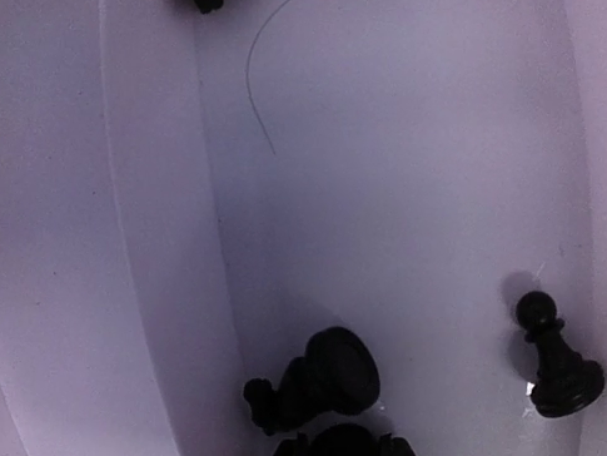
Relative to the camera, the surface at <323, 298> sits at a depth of 9.1 cm.
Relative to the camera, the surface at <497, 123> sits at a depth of 7.8 cm.
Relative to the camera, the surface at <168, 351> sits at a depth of 7.4 cm.
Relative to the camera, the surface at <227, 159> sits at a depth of 9.2 cm.
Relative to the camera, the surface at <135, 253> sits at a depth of 6.9 cm.
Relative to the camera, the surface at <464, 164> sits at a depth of 8.0 cm.
